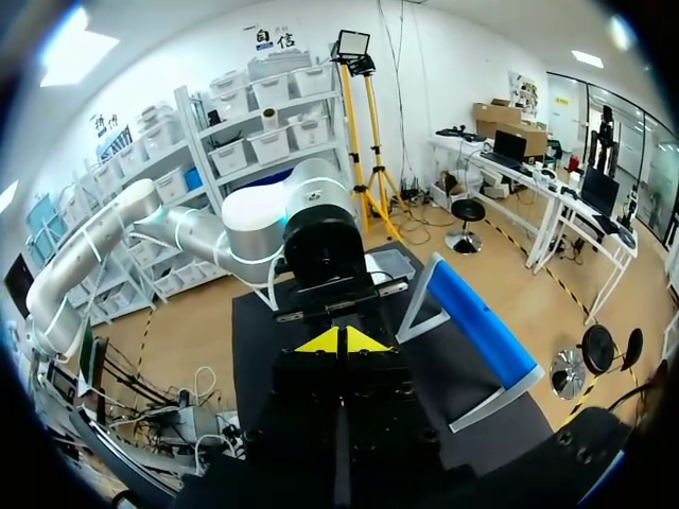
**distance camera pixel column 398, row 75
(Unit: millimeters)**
1871 millimeters

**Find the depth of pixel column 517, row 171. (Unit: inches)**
51.4 inches

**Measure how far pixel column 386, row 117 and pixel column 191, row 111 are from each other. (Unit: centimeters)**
192.4 centimeters

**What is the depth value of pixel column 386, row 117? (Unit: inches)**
83.6 inches

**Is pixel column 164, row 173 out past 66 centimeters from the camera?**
yes

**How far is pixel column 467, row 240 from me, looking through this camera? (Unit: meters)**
1.817 meters

